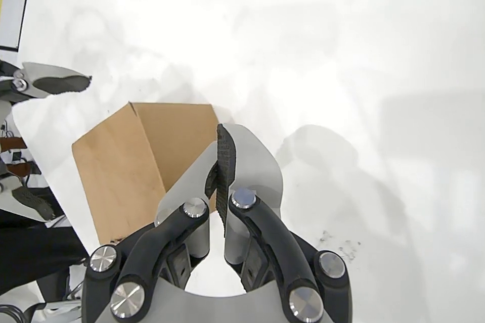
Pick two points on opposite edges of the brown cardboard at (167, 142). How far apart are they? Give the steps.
Physical size ~ 11.3 cm
Endpoints: (87, 199), (213, 110)
Size in the image = sqrt((213 - 87)**2 + (199 - 110)**2) = 154 px
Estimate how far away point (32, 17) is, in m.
0.402
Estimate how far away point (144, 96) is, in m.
0.252
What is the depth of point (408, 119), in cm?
12.8
